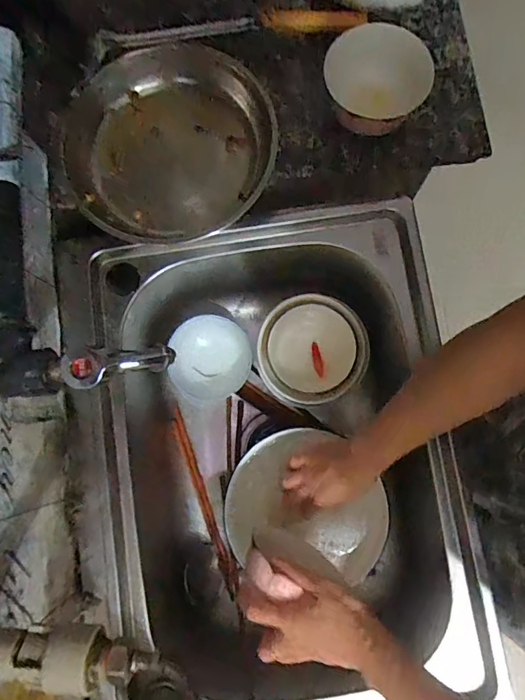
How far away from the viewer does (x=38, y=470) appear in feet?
1.397

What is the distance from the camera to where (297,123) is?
0.525 m

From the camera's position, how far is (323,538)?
0.563m

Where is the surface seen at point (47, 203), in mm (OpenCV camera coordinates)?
(-234, -161, 518)

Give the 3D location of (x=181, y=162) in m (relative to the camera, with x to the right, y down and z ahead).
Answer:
(-0.092, -0.212, 0.536)

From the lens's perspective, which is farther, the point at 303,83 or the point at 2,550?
the point at 303,83

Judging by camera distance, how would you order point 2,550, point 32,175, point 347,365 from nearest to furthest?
point 2,550
point 32,175
point 347,365

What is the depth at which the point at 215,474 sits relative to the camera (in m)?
0.656

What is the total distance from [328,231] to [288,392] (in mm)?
202

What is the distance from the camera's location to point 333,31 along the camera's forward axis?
1.726 feet

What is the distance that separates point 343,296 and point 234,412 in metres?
0.220

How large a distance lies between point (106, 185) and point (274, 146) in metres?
0.191

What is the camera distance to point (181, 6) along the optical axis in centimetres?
56.8

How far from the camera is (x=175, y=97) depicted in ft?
1.729

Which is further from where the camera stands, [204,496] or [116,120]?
[204,496]

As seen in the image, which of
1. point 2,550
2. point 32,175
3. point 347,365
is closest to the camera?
point 2,550

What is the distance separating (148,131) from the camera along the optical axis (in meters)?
0.535

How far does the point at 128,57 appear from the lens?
1.688 ft

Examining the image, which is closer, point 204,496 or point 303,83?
point 303,83

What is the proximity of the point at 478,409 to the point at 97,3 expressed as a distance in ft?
1.978

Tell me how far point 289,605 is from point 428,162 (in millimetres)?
486

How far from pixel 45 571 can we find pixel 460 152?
59.8 centimetres

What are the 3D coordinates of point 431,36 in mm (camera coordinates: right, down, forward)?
(195, -362, 548)
